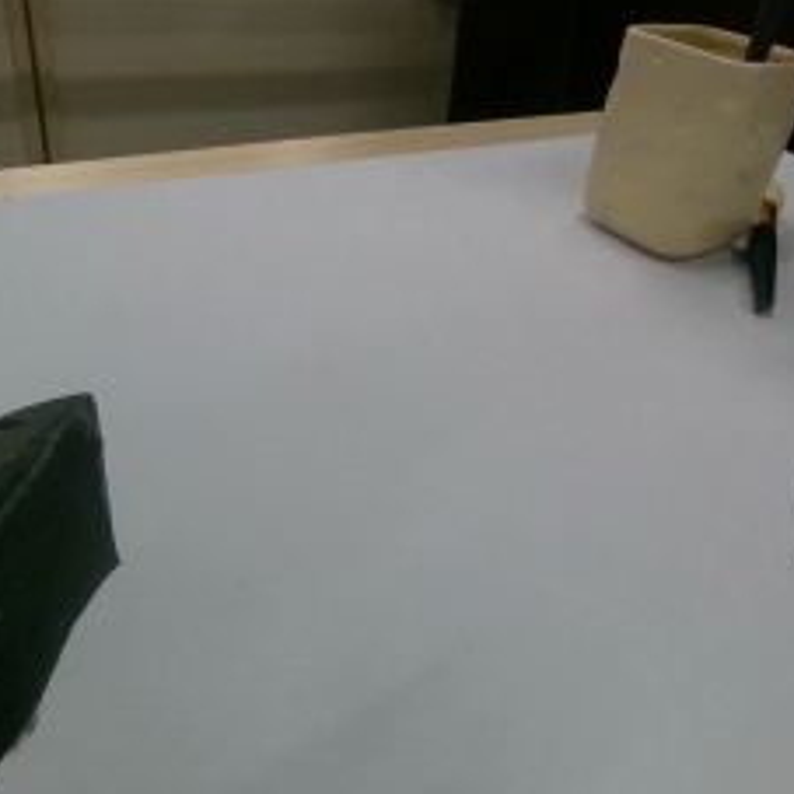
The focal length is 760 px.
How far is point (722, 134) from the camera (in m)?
0.379
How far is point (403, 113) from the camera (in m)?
1.877
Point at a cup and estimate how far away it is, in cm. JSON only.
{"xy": [704, 106], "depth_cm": 37.6}
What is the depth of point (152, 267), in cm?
35.0
